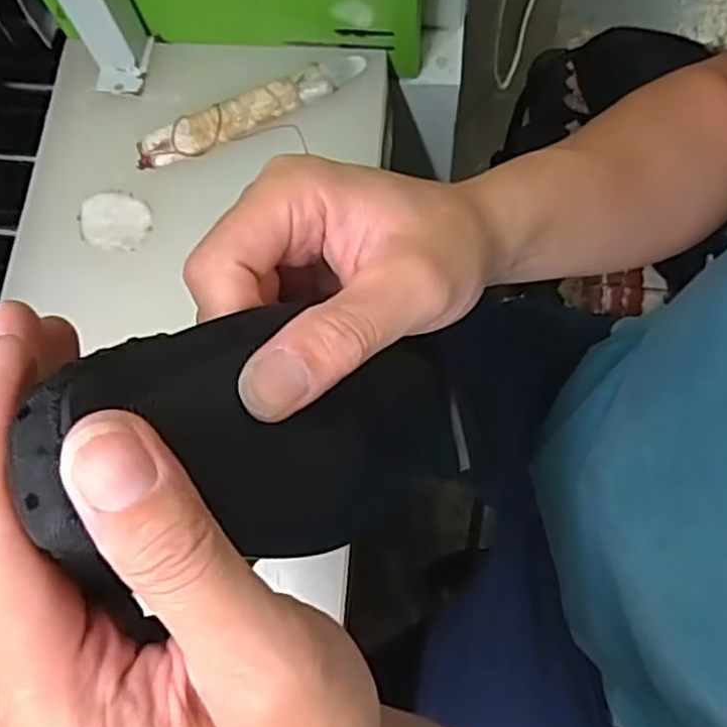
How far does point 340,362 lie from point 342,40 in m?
0.364

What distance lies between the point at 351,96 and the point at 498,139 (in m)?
0.895

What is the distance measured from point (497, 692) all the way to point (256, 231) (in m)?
0.426

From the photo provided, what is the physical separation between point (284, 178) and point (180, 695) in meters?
0.155

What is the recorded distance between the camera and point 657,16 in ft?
4.444

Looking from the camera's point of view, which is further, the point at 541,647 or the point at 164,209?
the point at 541,647

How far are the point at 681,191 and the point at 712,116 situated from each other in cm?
4.2

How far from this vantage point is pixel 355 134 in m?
0.501

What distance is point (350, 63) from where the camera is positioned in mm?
497

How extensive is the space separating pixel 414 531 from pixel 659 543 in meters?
0.249

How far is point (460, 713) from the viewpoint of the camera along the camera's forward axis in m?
0.518

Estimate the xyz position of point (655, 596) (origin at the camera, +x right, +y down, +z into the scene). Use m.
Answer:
(0.142, 0.113, 0.349)

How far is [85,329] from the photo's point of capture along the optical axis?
461 mm

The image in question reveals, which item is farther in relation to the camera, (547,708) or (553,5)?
(553,5)

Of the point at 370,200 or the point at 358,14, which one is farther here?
the point at 358,14

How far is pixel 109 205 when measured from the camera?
1.584 ft

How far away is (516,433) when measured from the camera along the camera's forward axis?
1.915ft

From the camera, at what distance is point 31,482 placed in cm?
16.2

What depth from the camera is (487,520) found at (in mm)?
571

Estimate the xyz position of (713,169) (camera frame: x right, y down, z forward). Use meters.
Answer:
(0.186, -0.103, 0.373)

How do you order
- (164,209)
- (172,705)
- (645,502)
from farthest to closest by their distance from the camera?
(164,209) → (645,502) → (172,705)

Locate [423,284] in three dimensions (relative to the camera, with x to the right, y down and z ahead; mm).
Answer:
(20, -26, 235)

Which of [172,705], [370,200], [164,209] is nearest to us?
[172,705]
